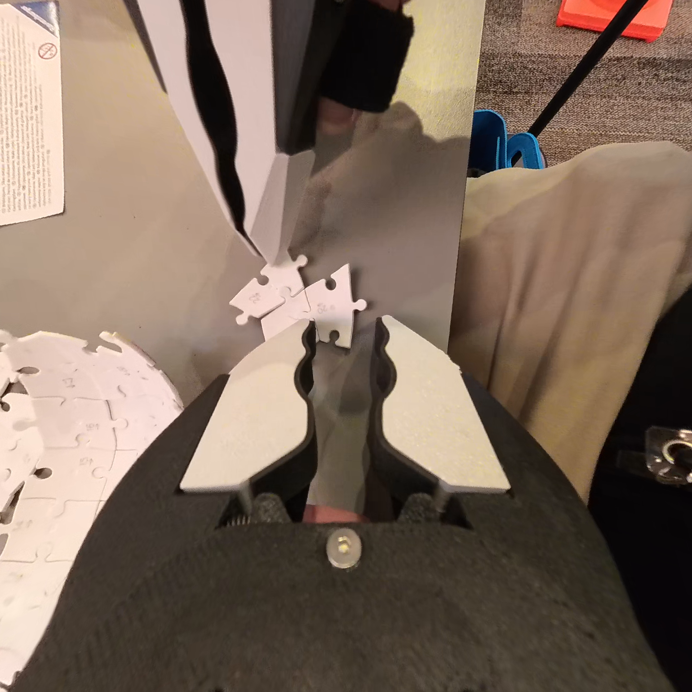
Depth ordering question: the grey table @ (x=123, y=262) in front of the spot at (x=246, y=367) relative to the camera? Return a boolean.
False
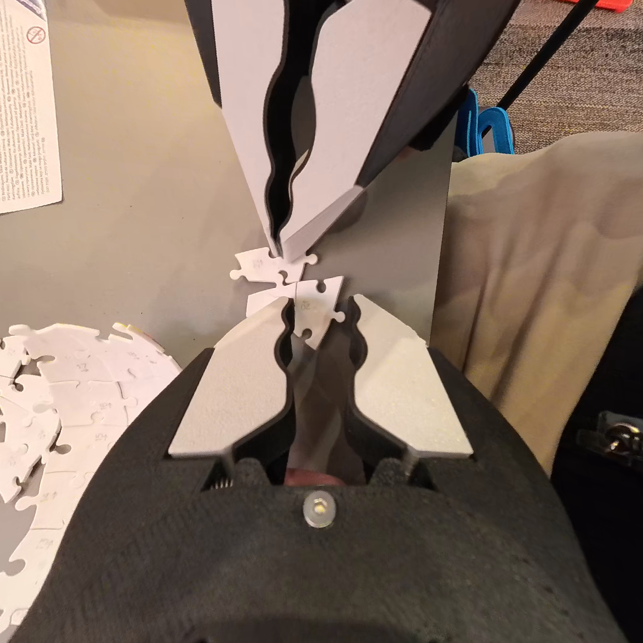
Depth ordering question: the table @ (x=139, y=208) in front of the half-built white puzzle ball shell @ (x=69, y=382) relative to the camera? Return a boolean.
False
